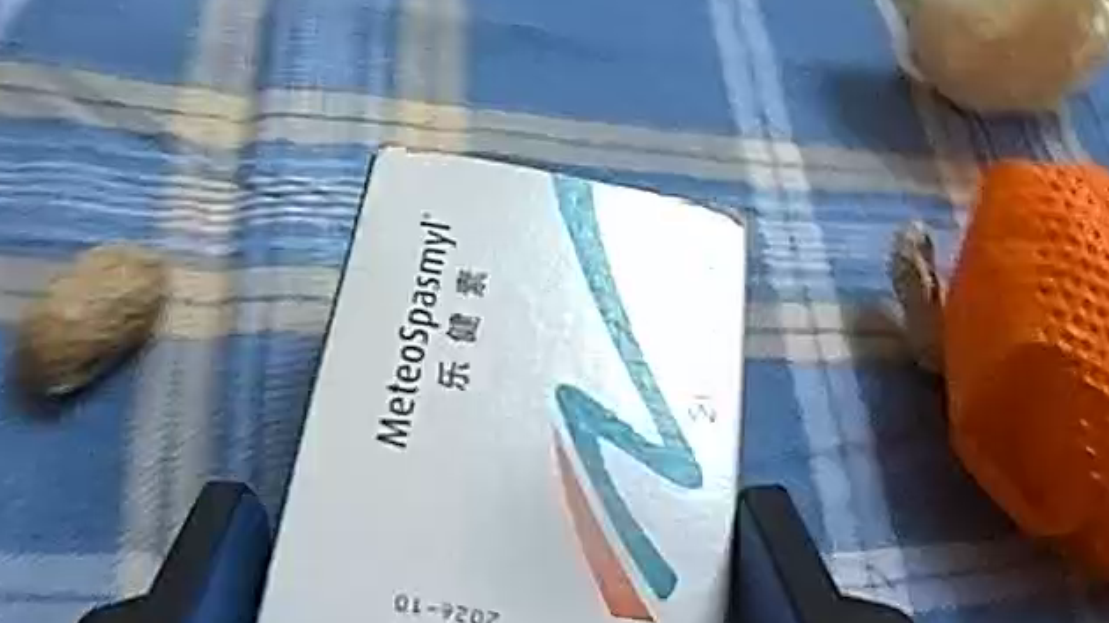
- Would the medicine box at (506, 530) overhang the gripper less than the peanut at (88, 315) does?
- no
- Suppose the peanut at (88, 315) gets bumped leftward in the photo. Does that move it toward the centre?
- no
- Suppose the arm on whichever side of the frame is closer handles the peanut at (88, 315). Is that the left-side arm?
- yes
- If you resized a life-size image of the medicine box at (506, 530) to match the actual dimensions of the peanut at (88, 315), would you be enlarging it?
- no
